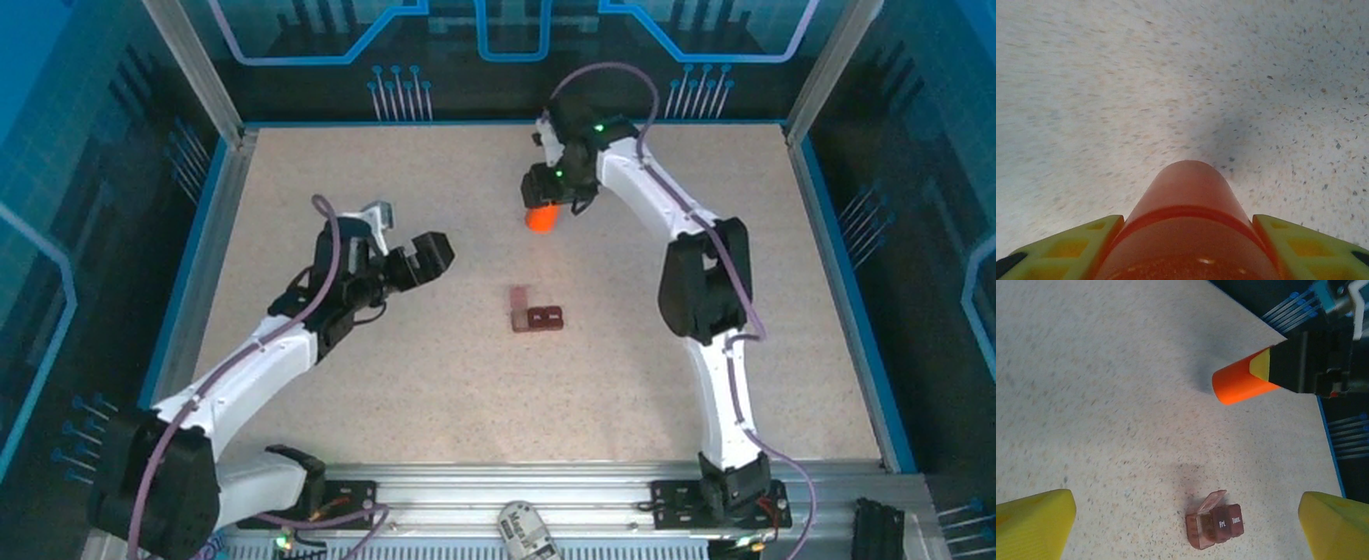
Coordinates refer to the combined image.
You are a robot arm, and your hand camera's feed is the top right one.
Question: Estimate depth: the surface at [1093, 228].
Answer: 8 centimetres

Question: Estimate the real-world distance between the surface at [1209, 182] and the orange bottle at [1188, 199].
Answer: 3 centimetres

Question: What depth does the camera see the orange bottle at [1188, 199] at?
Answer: 7 centimetres

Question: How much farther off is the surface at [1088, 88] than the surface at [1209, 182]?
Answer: 11 centimetres

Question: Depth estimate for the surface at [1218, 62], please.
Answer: 18 centimetres

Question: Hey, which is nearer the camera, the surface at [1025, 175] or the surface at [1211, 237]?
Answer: the surface at [1211, 237]

